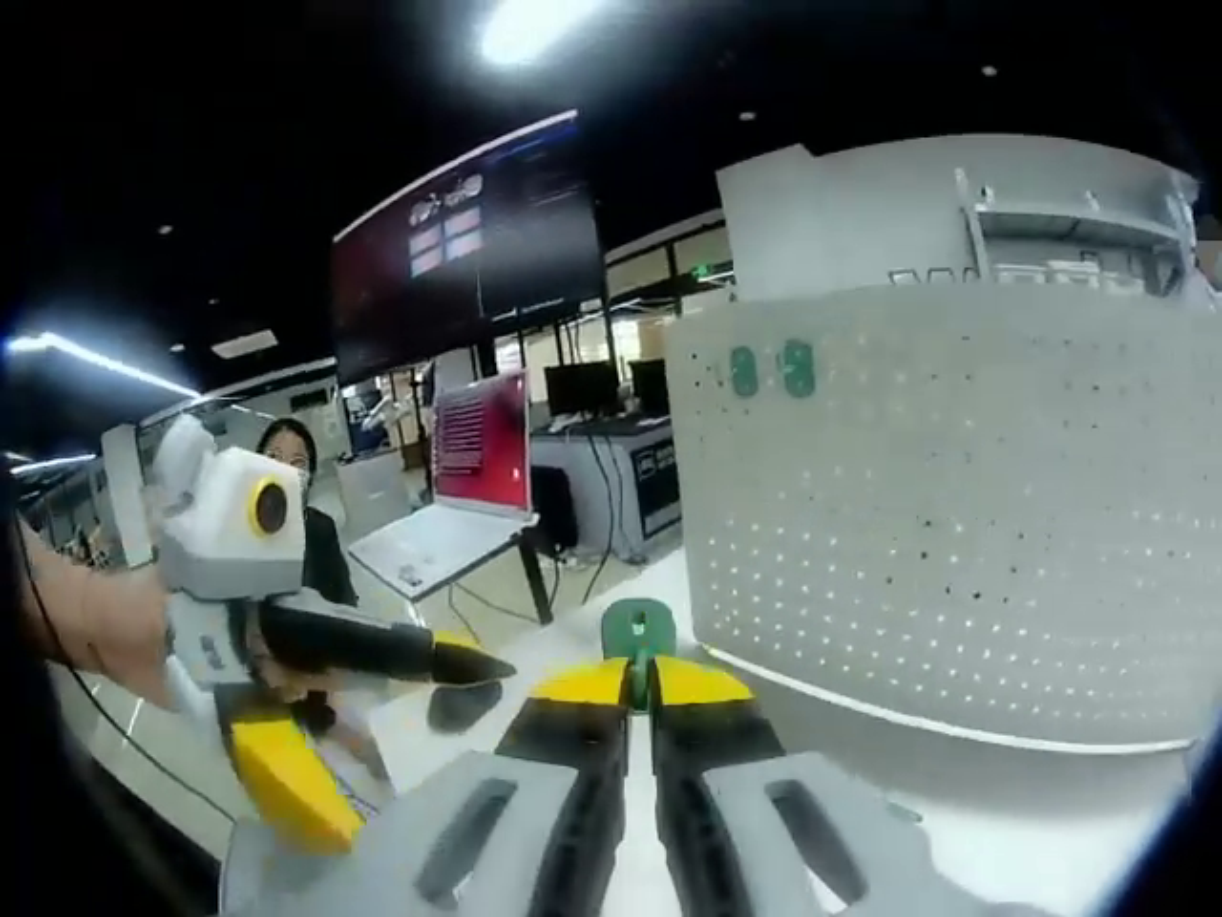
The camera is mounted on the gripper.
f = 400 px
1. If I push the white pegboard mounting plate near 965,539 from its right side, will it move away from the centre or toward the centre of the photo? Answer in JSON.
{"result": "toward the centre"}
2. Panning which way, right or left, would bring the white pegboard mounting plate near 965,539 through the centre of the view before it exits? Answer in JSON.
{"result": "right"}
